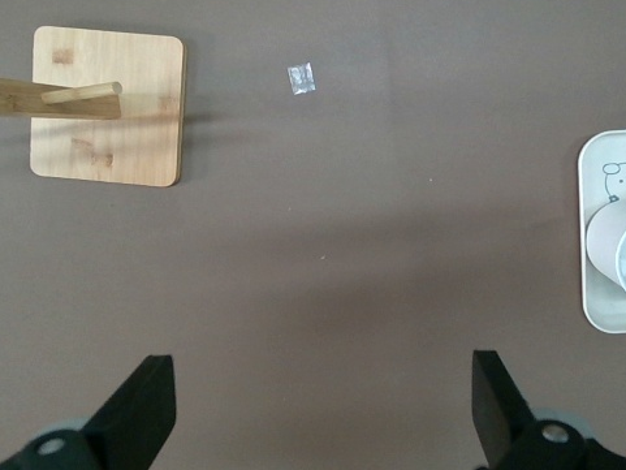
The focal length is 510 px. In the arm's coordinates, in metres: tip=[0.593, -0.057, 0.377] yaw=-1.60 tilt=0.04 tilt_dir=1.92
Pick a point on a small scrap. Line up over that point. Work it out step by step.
Small scrap: at (299, 77)
Spot straight below the gripper: (362, 194)
Error right in the picture ≈ -0.064 m
Error up in the picture ≈ 0.127 m
Picture right, in the arm's axes = (cos(yaw), sin(yaw)) = (cos(-1.60), sin(-1.60)) = (-0.029, -1.000)
Picture up, in the arm's axes = (-sin(yaw), cos(yaw)) = (1.000, -0.029)
Move = error right * picture right + error up * picture up = -0.064 * (-0.029, -1.000) + 0.127 * (1.000, -0.029) = (0.129, 0.060) m
Target = tip + move = (0.593, -0.057) + (0.129, 0.060) = (0.722, 0.003) m
Distance to move = sqrt(0.129^2 + 0.060^2) = 0.142 m
Lined up before the move (within 0.02 m)? 0.142 >= 0.02, so no
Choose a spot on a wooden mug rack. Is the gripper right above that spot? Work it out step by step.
Wooden mug rack: at (108, 110)
Spot straight below the gripper: (362, 194)
Error right in the picture ≈ -0.255 m
Error up in the picture ≈ 0.096 m
Picture right, in the arm's axes = (cos(yaw), sin(yaw)) = (cos(-1.60), sin(-1.60)) = (-0.029, -1.000)
Picture up, in the arm's axes = (-sin(yaw), cos(yaw)) = (1.000, -0.029)
Move = error right * picture right + error up * picture up = -0.255 * (-0.029, -1.000) + 0.096 * (1.000, -0.029) = (0.103, 0.252) m
Target = tip + move = (0.593, -0.057) + (0.103, 0.252) = (0.696, 0.195) m
Distance to move = sqrt(0.103^2 + 0.252^2) = 0.272 m
Lined up (within 0.02 m)? 0.272 >= 0.02, so no
